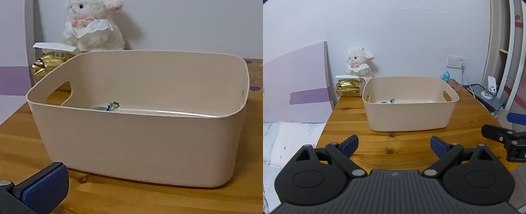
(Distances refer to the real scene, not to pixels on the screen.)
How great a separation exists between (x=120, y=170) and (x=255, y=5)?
0.561 metres

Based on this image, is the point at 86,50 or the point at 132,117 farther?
the point at 86,50

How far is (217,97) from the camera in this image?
0.509 meters

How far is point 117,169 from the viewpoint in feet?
1.318

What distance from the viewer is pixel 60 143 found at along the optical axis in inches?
16.42

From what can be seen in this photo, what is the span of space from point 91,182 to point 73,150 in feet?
0.177

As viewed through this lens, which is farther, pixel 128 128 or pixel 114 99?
pixel 114 99

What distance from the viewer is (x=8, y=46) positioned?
88.6 cm

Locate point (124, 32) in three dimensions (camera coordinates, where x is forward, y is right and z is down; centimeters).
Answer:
(85.2, -2.1, -20.9)

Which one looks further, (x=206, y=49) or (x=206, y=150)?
(x=206, y=49)

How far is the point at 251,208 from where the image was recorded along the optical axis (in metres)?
0.344

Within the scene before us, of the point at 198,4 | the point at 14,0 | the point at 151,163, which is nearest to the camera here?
the point at 151,163

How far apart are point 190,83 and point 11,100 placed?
0.656 meters

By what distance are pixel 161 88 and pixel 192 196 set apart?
223mm

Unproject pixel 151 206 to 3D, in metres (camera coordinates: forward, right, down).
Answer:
(0.376, 0.024, 0.126)

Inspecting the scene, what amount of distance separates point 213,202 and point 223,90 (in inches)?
8.13

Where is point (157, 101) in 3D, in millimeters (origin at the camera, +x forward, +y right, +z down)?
(556, 48, -9)

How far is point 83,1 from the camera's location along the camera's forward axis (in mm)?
729

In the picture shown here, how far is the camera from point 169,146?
34.8 cm

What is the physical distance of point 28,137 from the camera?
55.4 centimetres

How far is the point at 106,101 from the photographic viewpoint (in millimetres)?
592

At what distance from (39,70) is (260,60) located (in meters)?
0.568

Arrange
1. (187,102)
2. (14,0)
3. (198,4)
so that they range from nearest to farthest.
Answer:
(187,102) < (198,4) < (14,0)
